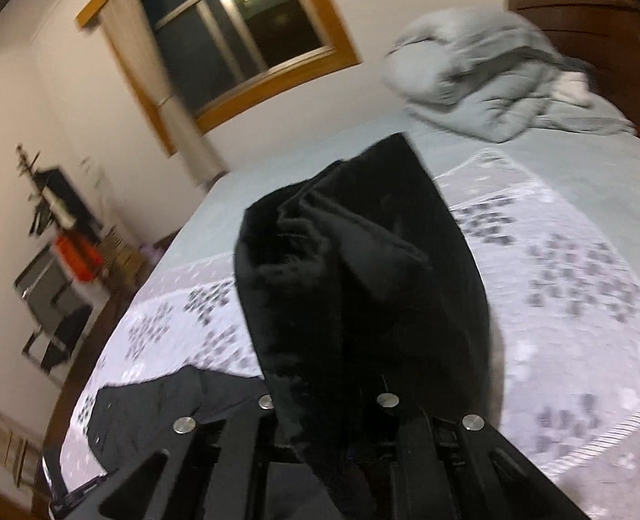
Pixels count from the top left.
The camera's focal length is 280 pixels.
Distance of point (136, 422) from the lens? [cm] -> Depth: 33.8 centimeters.
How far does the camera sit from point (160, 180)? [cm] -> About 202.4 centimeters from the camera.
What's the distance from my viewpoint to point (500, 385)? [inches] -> 8.6 inches, roughly.
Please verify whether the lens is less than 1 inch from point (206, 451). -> no
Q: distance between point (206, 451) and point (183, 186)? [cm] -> Straight line: 239.6 centimeters.
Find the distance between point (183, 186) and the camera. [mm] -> Close to 2071 millimeters.
